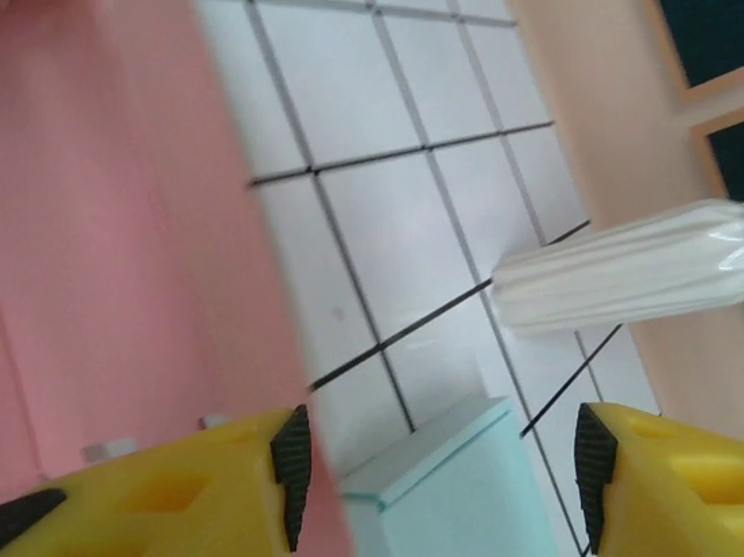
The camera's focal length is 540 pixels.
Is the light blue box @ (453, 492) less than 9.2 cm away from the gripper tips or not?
nope

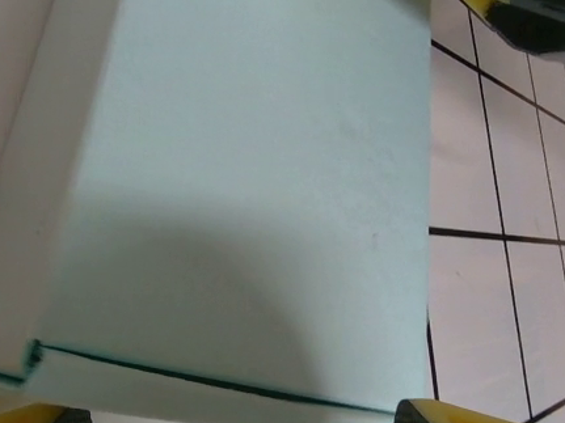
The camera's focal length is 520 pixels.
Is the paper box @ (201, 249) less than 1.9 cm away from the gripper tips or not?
nope

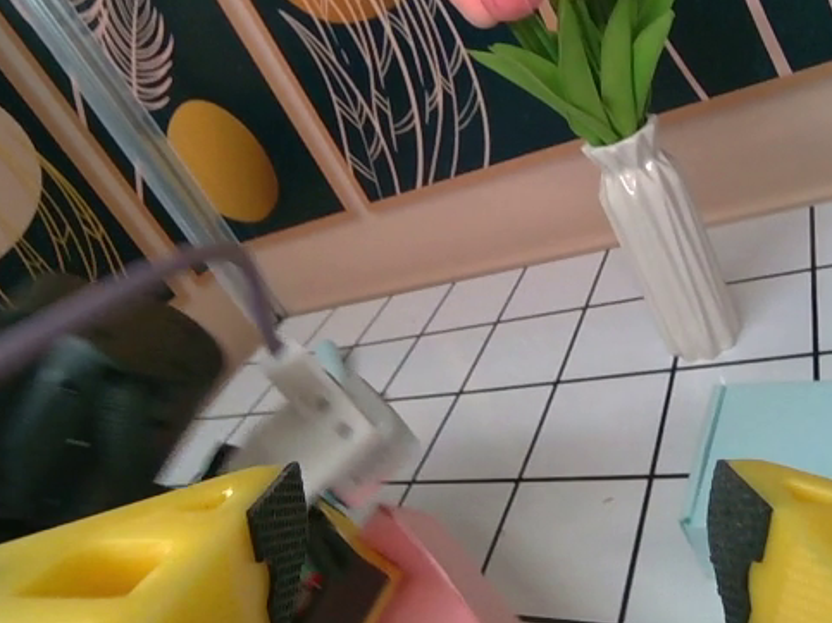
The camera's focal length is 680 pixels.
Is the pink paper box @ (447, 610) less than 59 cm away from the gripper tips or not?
yep

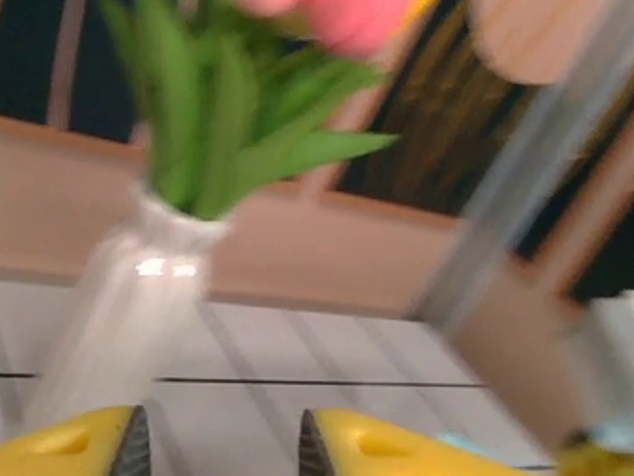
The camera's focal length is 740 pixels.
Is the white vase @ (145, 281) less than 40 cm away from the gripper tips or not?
yep

